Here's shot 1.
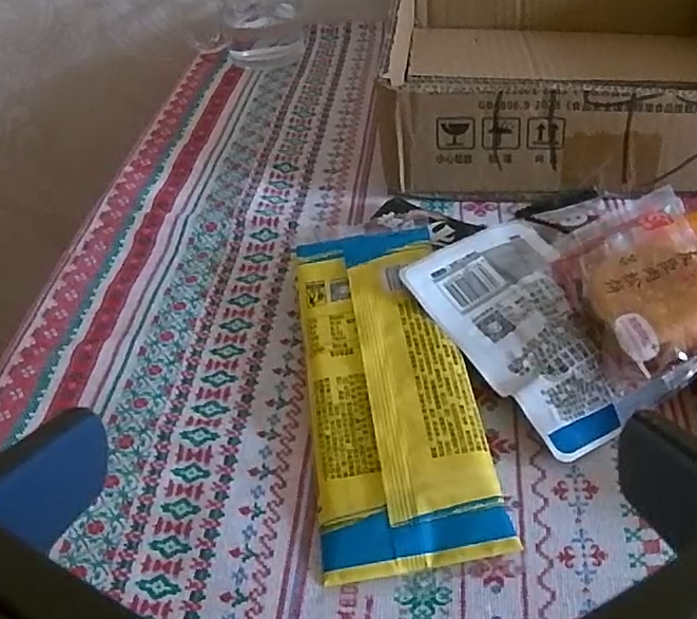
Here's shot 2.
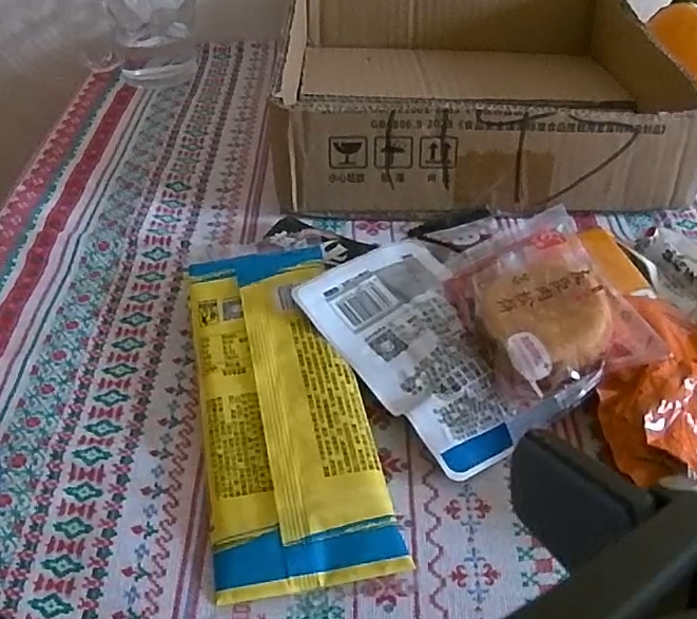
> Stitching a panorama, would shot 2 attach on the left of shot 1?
no
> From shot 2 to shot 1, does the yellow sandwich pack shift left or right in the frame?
right
